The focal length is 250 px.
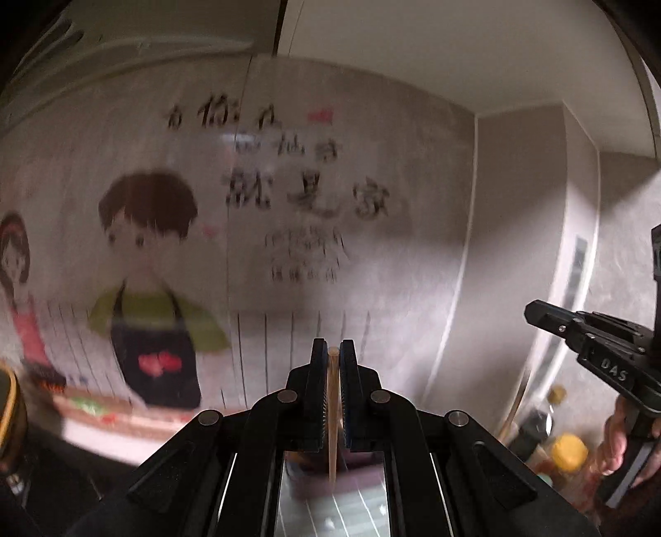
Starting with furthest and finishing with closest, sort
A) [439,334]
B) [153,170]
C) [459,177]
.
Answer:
[439,334], [459,177], [153,170]

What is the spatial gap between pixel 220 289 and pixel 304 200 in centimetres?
16.7

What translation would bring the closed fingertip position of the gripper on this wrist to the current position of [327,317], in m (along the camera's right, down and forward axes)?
(-0.006, 0.023, 0.256)

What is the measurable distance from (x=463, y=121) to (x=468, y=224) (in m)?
0.19

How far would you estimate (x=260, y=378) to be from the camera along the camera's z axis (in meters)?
0.39

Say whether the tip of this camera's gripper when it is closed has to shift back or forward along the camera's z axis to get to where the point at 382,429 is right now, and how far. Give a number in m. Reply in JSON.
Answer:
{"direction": "back", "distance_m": 0.064}

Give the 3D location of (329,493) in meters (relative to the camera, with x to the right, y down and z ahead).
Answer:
(-0.005, 0.369, 0.323)

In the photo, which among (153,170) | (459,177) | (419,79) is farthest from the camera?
(459,177)

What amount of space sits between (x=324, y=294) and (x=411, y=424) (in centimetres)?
31.6

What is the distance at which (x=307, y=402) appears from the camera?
7.4cm

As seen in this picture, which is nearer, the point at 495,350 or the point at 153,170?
the point at 153,170

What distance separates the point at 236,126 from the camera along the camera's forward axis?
26.9cm

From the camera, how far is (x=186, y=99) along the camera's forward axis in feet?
0.77

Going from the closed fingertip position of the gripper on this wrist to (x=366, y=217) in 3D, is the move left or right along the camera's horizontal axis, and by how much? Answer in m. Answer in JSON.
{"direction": "right", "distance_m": 0.049}

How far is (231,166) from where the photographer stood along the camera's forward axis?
0.28 metres

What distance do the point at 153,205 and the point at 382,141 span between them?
332mm

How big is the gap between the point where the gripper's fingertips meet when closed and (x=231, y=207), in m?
0.25

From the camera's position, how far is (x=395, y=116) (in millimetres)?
316

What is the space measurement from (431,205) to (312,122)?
22.4 centimetres

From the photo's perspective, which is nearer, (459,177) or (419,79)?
(419,79)

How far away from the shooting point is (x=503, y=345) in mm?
328

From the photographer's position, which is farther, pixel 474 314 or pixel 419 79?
pixel 474 314

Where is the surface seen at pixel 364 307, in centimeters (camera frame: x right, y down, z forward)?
(5.1, 4.4, 39.8)

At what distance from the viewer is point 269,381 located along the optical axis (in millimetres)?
395

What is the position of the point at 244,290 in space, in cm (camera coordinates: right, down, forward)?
(-12.1, 1.6, 33.9)

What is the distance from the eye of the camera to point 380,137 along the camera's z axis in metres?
0.32
